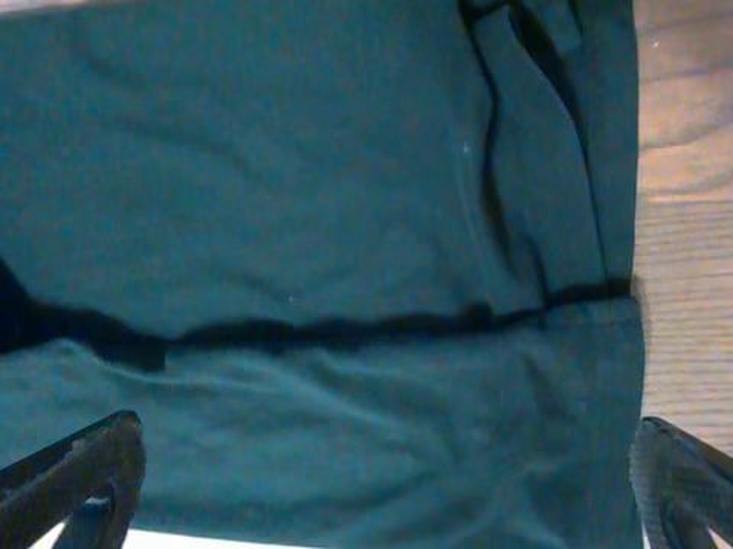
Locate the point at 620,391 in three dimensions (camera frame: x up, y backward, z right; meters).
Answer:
(-0.052, -0.215, 0.114)

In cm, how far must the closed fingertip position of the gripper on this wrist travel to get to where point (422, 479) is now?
17.3

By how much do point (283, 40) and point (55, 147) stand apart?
13.4 cm

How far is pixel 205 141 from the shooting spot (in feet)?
0.77

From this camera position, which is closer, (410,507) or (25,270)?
(410,507)

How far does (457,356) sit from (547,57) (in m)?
0.13

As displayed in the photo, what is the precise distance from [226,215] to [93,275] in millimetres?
88

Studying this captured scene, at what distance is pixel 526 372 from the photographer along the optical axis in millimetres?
223

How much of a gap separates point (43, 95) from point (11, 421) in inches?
7.63

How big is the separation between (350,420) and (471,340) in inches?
2.98

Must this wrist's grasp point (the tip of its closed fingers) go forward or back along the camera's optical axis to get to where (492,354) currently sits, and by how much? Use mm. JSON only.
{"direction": "forward", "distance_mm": 130}

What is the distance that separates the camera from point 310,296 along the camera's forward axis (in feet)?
0.80

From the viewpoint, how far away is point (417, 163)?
214 mm

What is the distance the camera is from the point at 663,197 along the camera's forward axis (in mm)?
196

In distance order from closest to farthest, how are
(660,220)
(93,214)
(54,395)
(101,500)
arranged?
1. (101,500)
2. (660,220)
3. (93,214)
4. (54,395)

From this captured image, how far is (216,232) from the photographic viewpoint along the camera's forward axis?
9.72 inches

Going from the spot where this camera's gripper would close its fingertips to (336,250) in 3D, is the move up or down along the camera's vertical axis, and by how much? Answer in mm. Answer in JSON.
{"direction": "up", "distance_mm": 46}

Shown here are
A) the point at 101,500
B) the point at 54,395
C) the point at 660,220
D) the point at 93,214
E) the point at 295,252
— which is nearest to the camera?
the point at 101,500

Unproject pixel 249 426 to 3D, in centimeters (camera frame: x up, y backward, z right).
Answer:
(-8.1, -26.8, -6.2)

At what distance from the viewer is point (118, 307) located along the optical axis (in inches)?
10.66

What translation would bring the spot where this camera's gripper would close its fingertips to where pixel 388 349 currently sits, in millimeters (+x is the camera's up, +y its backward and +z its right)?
(-1, -140, 7)

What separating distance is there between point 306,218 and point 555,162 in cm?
11.2

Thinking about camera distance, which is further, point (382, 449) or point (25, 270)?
point (25, 270)

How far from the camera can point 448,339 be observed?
22.9cm

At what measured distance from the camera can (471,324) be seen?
0.23 metres

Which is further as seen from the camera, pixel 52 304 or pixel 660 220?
pixel 52 304

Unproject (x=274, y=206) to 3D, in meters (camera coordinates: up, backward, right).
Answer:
(0.032, -0.236, -0.043)
